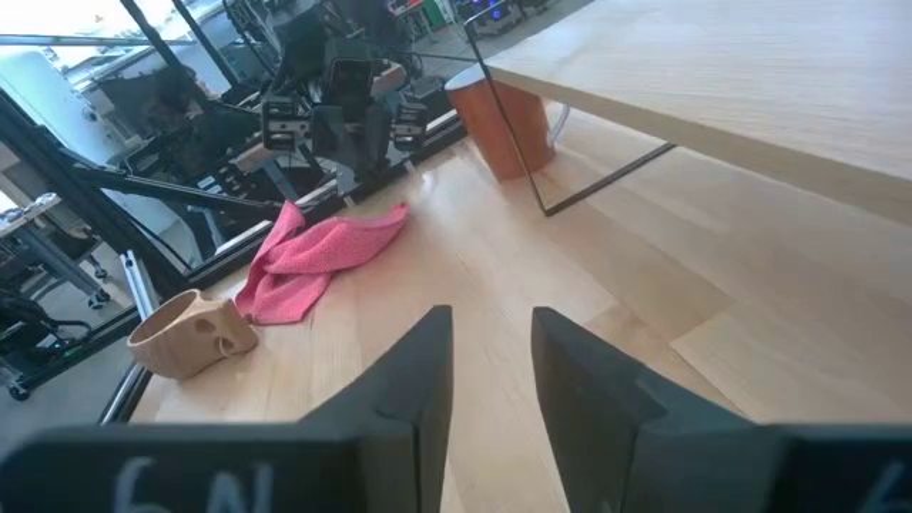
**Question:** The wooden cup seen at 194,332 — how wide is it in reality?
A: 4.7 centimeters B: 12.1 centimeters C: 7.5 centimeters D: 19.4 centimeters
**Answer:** B

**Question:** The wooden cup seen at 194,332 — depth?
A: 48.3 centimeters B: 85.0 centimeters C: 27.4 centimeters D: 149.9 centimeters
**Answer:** A

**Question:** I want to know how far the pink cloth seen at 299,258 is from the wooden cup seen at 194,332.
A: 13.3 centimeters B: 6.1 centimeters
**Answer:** A

